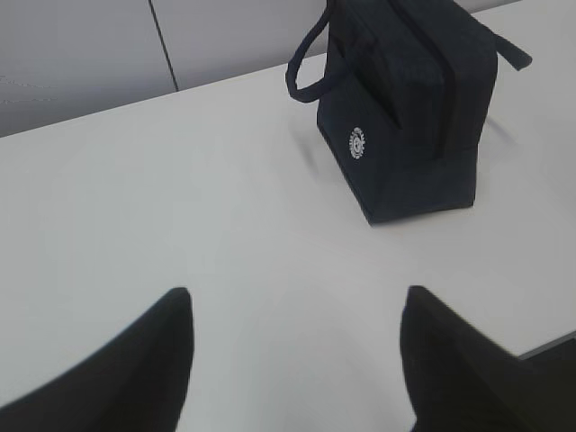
**Question:** Estimate, in the real 3D scene, the distance from pixel (216,393) to pixel (364,334). Give it in mm. Return JSON.
**Answer:** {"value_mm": 131}

**Question:** Distance between pixel (43,355) and pixel (544,79) please
Give it in mm. Return JSON.
**Answer:** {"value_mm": 657}

**Question:** Checking: how far is pixel (296,183) from my camera right now, in mm? Return JSON.
**Answer:** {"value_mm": 504}

